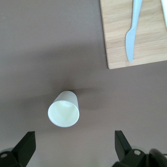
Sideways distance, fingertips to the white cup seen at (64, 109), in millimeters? left by 44 mm
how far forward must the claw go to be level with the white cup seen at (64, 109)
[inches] 8.7 in
